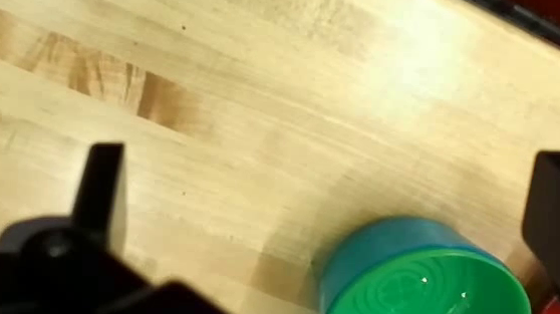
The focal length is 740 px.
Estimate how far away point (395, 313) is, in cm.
45.7
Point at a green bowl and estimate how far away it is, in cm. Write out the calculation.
Position in the image: (415, 288)
Edge pixels: (320, 280), (518, 280)
Size in pixels = 518 - 320 = 198 px
Actual size ≈ 10.9 cm
Depth = focal length · actual size / size in pixels = 740 · 10.9 / 198 = 40.7 cm
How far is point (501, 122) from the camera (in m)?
0.423
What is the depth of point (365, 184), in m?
0.431
